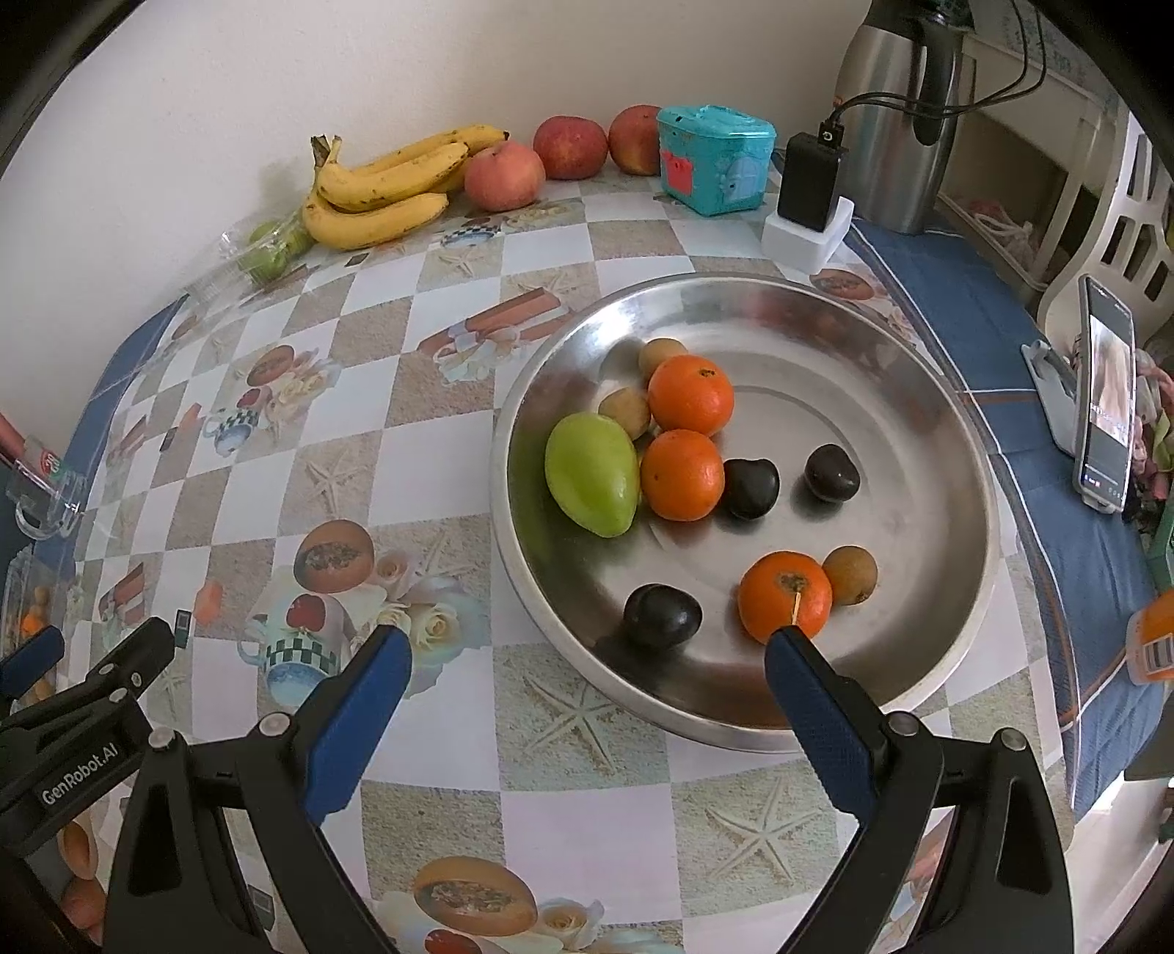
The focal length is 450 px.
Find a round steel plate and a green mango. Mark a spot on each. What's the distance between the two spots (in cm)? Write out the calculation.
Round steel plate: pixel (954, 456), depth ≈ 16.7 cm
Green mango: pixel (591, 474), depth ≈ 17.2 cm
Difference across the image ≈ 18.2 cm
Depth difference = 17.2 − 16.7 = 0.5 cm
Total distance = √(difference across the image² + depth difference²) = √(18.2² + 0.5²) = 18.2 cm
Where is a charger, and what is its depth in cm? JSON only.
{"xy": [808, 202], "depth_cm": 22.9}
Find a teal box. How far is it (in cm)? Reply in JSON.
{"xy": [714, 158], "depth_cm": 25.6}
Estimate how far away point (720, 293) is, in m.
0.222
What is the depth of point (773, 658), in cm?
10.2
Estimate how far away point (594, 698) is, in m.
0.165
